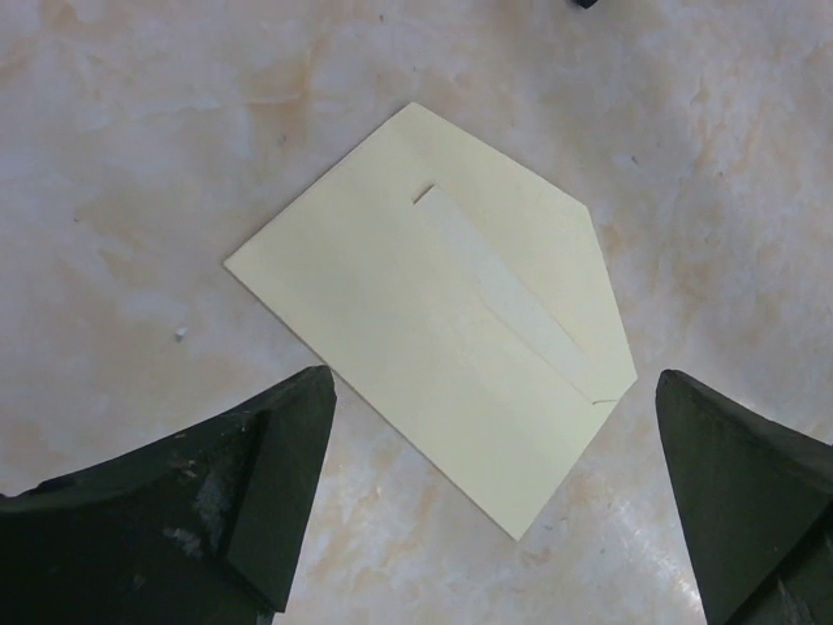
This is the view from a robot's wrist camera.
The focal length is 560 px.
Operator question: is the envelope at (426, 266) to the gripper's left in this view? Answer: yes
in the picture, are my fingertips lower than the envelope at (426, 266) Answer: yes
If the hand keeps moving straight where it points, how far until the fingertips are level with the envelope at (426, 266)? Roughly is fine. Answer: 5 inches
